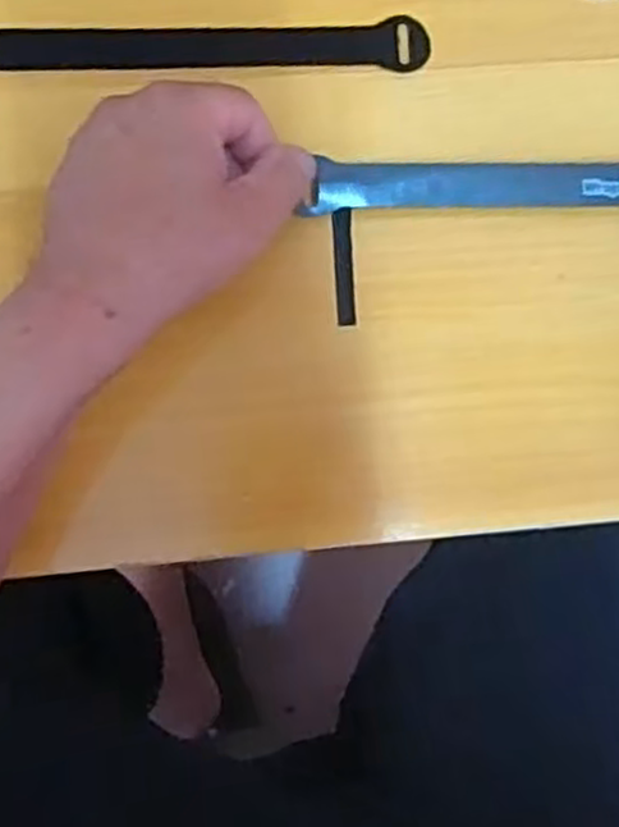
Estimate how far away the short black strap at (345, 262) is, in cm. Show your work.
Opposite edges: (341, 211), (346, 328)
True span ≈ 5.3 cm
Apparent span = √((346 - 341)² + (328 - 211)²) = 117 px
Focal length ≈ 920 px
Depth = focal length · true span / apparent span = 920 · 5.3 / 117 = 41.7 cm
